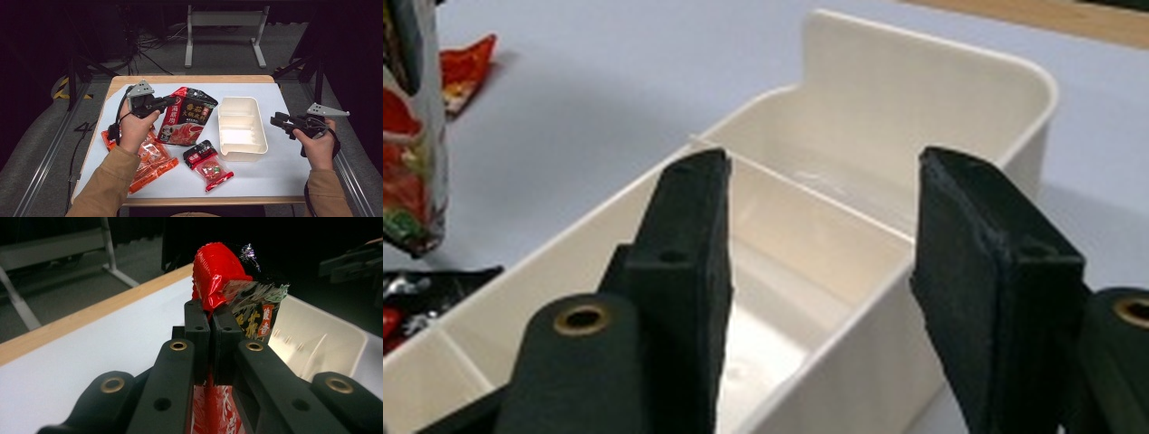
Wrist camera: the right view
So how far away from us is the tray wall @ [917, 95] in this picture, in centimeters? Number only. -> 26.7
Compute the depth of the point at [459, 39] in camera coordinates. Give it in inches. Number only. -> 22.1
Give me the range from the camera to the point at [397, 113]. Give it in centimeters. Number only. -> 27.7
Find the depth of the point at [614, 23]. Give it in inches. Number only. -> 20.8
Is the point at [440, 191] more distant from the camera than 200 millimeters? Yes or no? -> Yes.
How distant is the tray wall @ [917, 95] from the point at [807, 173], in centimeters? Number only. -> 8.6
